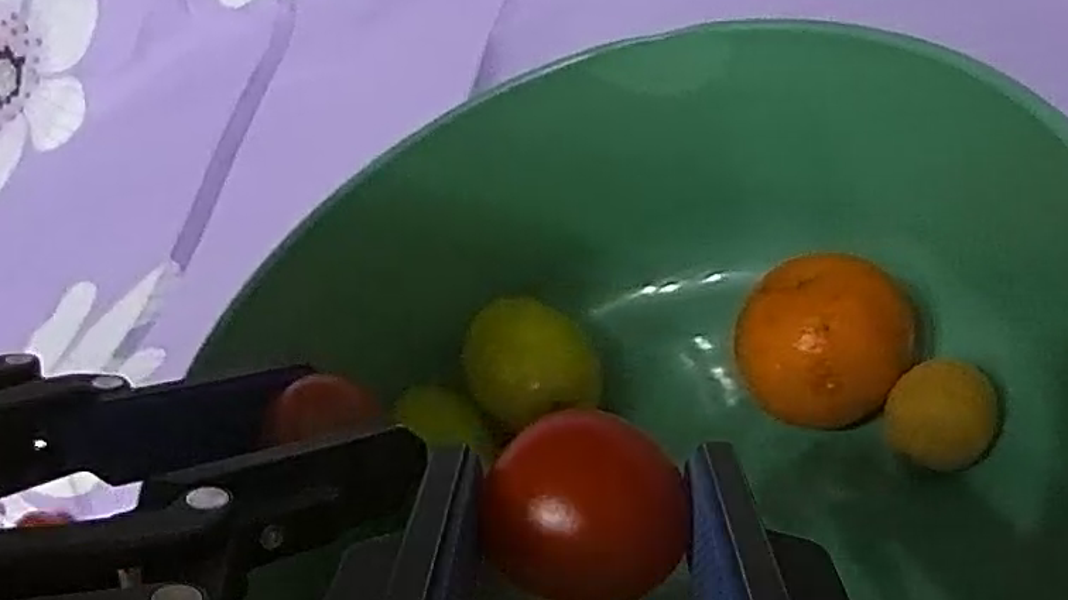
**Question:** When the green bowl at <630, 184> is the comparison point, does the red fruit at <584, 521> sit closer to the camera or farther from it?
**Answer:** Closer.

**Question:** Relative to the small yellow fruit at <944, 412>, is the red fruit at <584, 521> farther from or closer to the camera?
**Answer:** Closer.

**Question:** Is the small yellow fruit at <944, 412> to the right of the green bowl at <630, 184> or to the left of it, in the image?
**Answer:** Right.

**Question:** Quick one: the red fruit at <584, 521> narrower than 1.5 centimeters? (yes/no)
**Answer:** No.

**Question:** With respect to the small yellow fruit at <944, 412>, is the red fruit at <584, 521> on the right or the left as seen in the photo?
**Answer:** Left.

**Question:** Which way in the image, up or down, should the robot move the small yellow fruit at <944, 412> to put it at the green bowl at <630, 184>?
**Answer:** Up.

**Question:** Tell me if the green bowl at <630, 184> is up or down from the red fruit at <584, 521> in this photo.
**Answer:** Up.

